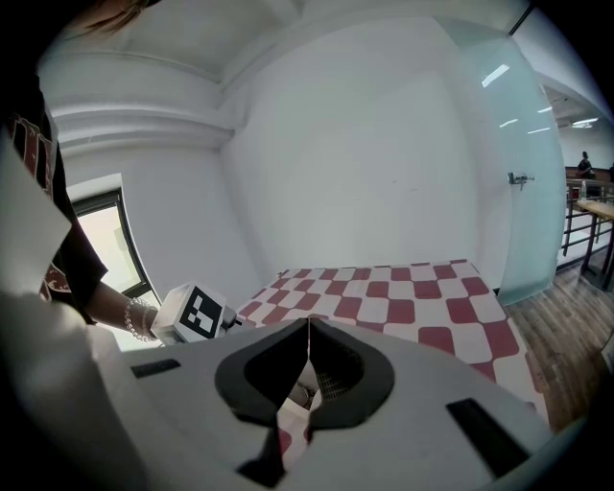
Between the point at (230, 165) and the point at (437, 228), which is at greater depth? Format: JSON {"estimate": "point at (230, 165)"}
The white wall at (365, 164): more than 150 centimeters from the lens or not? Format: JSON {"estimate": false}
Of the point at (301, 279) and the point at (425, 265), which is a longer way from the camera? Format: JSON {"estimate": "point at (301, 279)"}
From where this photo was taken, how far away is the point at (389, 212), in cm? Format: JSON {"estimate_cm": 91.3}
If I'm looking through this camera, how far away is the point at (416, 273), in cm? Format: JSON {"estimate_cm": 40.1}
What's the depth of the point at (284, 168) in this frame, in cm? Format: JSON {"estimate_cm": 110.0}
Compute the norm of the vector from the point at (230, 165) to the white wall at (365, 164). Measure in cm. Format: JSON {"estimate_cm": 132.9}
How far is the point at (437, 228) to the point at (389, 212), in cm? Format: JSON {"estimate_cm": 36.5}
